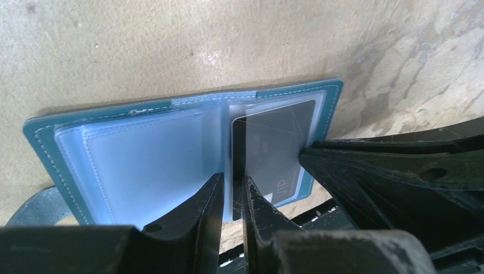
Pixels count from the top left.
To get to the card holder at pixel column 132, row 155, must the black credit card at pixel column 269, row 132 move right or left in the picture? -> left
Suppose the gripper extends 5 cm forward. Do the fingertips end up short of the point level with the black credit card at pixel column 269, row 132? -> no
